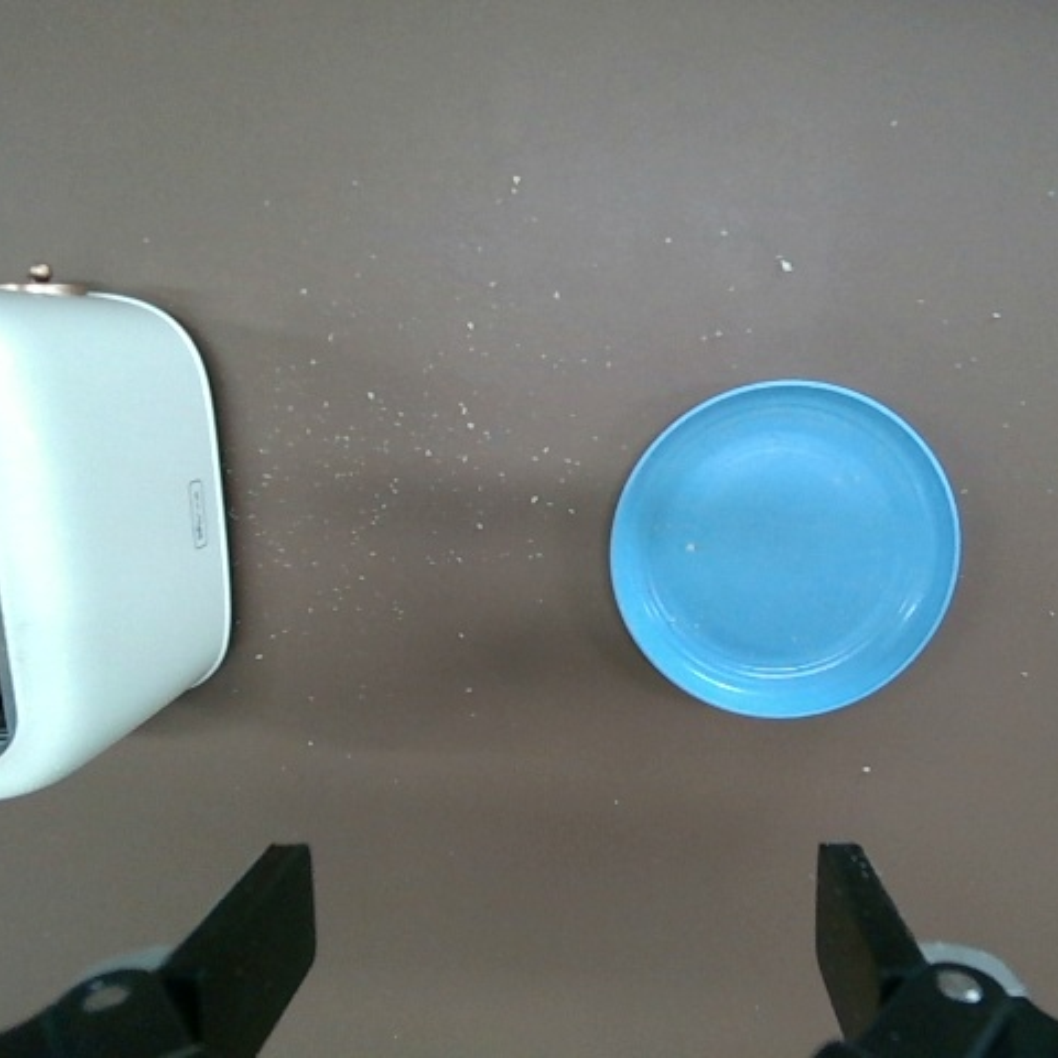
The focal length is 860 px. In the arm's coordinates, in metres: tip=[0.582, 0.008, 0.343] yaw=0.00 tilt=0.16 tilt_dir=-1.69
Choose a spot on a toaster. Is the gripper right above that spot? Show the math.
Toaster: pixel (65, 543)
Where the gripper would land: (615, 506)
Gap right in the picture ≈ -0.228 m
Gap up in the picture ≈ 0.015 m, after correcting for the viewing angle (in raw pixels, the point is below the landing spot)
Picture right, in the arm's axes = (cos(yaw), sin(yaw)) = (cos(0.00), sin(0.00)) = (1.000, 0.000)
Picture up, in the arm's axes = (-sin(yaw), cos(yaw)) = (0.000, 1.000)
Move = gap right × picture right + gap up × picture up = -0.228 × (1.000, 0.000) + 0.015 × (0.000, 1.000) = (-0.228, 0.015) m
Goal = tip + move = (0.582, 0.008) + (-0.228, 0.015) = (0.354, 0.023) m
Length of the move = √((-0.228)² + 0.015²) = 0.228 m
Lined up (within 0.02 m)? 0.228 ≥ 0.02, so no
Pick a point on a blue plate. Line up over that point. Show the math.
Blue plate: pixel (785, 547)
Where the gripper would land: (615, 506)
Gap right in the picture ≈ 0.099 m
Gap up in the picture ≈ -0.030 m
Picture right, in the arm's axes = (cos(yaw), sin(yaw)) = (cos(0.00), sin(0.00)) = (1.000, 0.000)
Picture up, in the arm's axes = (-sin(yaw), cos(yaw)) = (0.000, 1.000)
Move = gap right × picture right + gap up × picture up = 0.099 × (1.000, 0.000) + (-0.030) × (0.000, 1.000) = (0.099, -0.030) m
Goal = tip + move = (0.582, 0.008) + (0.099, -0.030) = (0.681, -0.022) m
Length of the move = √(0.099² + (-0.030)²) = 0.103 m
Lined up to begin with (within 0.02 m)? 0.103 ≥ 0.02, so no
